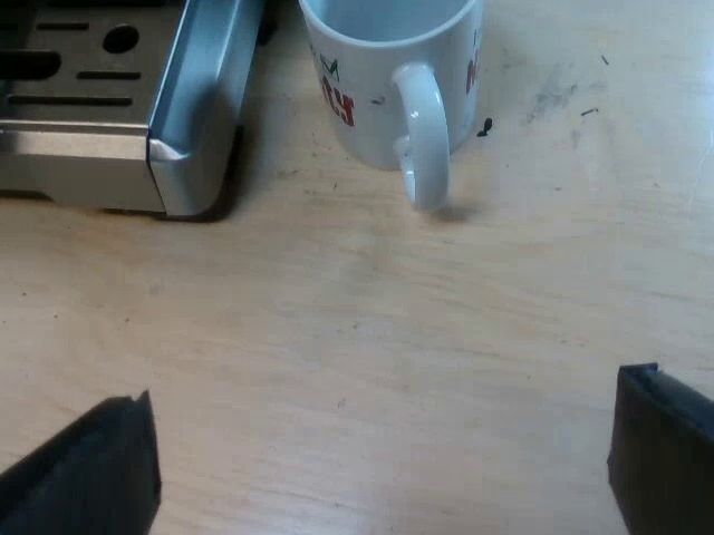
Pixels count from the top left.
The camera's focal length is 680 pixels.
Q1. Say the depth of the mug near (391, 78). Round it.
A1. 30cm

Q2. how far is the mug near (391, 78) from the surface at (575, 75) in real life
Round it.
A2. 14cm

Q3. From the camera's point of view, is the surface at (193, 100) or the surface at (650, 515) farther away?
A3. the surface at (193, 100)

Q4. quick q: the surface at (425, 511) under 60cm from the cam? (Y/N)
A4. Y

Q5. Is the surface at (643, 348) or the surface at (54, 263) the nearer one?
A5. the surface at (643, 348)

Q6. Does the gap between the lens and the surface at (575, 75) exceed 21cm? (Y/N)
A6. Y

Q7. I'd like to know the distance between the surface at (193, 100) and the surface at (425, 511). Round it.
A7. 22cm

Q8. Need depth of the surface at (223, 200) from the camera. Round it.
A8. 37cm

